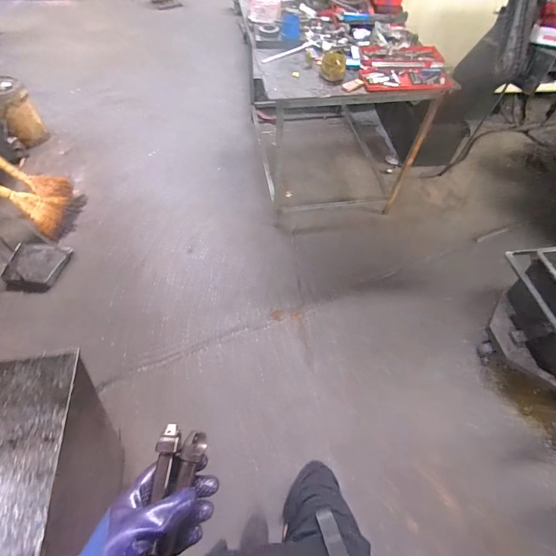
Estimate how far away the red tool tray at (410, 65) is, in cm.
135.0
